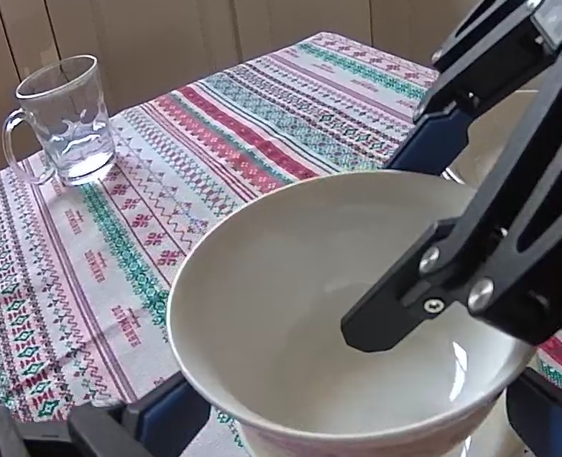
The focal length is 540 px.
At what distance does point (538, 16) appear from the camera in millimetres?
125

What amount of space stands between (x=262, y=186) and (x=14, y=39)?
0.723 meters

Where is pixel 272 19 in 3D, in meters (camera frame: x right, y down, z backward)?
(-0.029, -0.464, -1.136)

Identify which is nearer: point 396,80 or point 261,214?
point 261,214

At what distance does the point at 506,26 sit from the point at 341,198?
0.083 meters

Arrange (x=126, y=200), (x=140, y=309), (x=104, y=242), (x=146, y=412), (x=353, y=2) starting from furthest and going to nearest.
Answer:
1. (x=353, y=2)
2. (x=126, y=200)
3. (x=104, y=242)
4. (x=140, y=309)
5. (x=146, y=412)

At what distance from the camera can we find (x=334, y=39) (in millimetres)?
638

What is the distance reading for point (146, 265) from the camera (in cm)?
36.4

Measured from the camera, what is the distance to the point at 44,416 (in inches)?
10.88

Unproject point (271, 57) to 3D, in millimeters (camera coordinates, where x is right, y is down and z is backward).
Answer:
(-15, -204, -621)

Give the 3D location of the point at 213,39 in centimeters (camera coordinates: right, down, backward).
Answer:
(-15.2, -39.8, -108.3)

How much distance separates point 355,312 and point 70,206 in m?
0.357

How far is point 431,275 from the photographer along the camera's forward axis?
0.392ft

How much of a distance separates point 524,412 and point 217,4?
1.082 metres

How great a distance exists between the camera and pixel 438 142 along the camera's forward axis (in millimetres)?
179

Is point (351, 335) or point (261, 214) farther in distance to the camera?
point (261, 214)

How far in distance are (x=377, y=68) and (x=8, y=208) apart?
403 millimetres

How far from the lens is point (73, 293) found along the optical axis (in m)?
0.353

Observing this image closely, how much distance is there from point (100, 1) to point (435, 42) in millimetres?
729

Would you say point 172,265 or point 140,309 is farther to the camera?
point 172,265

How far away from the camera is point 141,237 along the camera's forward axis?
389 millimetres

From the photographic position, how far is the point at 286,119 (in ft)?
1.615

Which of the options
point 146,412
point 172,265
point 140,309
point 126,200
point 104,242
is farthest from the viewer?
point 126,200
